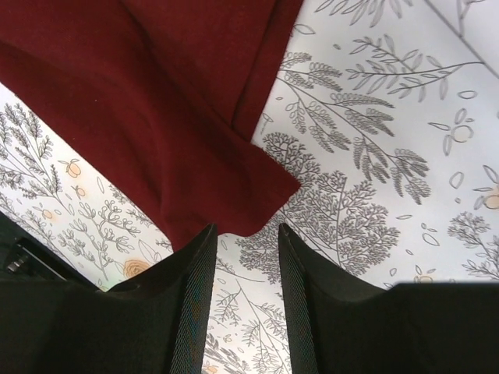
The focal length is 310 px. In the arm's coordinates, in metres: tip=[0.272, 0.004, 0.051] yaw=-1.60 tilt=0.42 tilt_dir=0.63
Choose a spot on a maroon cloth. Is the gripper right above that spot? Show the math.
Maroon cloth: at (153, 86)
Going straight down, the gripper lands at: (264, 191)
Error right in the picture ≈ -0.059 m
Error up in the picture ≈ 0.058 m
Picture right, in the arm's axes = (cos(yaw), sin(yaw)) = (cos(-1.60), sin(-1.60)) = (-0.029, -1.000)
Picture up, in the arm's axes = (-sin(yaw), cos(yaw)) = (1.000, -0.029)
Move = error right · picture right + error up · picture up = -0.059 · (-0.029, -1.000) + 0.058 · (1.000, -0.029) = (0.060, 0.057) m
New position = tip + move = (0.272, 0.004) + (0.060, 0.057) = (0.332, 0.061) m
Length of the move = √(0.060² + 0.057²) = 0.083 m
Lined up (within 0.02 m)? 0.083 ≥ 0.02, so no
